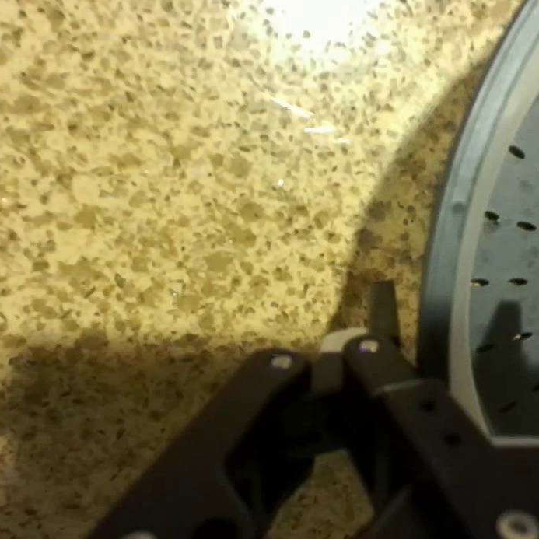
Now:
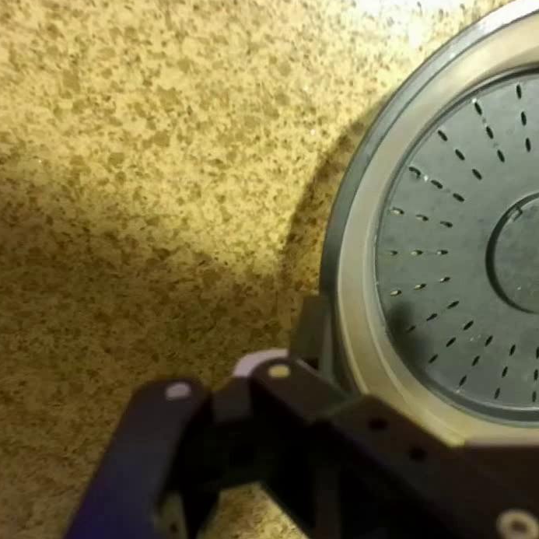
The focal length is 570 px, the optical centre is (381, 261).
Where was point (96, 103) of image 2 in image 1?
out of view
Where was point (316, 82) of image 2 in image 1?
[292, 167]
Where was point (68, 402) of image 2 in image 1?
out of view
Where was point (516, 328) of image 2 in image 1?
out of view
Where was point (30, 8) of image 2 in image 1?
out of view
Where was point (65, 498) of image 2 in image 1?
out of view
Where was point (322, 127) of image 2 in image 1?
[324, 228]
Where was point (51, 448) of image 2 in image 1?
out of view
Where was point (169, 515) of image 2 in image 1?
on the gripper
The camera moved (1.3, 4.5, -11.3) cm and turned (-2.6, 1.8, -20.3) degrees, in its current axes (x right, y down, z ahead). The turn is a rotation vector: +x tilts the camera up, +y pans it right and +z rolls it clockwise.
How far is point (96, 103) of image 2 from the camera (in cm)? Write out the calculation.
Same point in image 1: out of view, so can't triangulate
Estimated depth ≈ 28.7 cm
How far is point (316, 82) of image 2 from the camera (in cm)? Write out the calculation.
Same point in image 1: (292, 167)
Lens distortion: small
With the camera's turn undone = (292, 167) rotated by (2.6, -1.8, 20.3) degrees = (316, 112)
Parallax in y = 112 − 82 = 30 px
Pixels from centre = 112 − 261 = -149 px
Depth = (focal length × move down − pixels from centre × move ahead) / parallax = (570 × 4.5 − (-149) × (-11.3)) / 30 = (2565 − 1683.7) / 30 = 881.3 / 30 = 29.4 cm
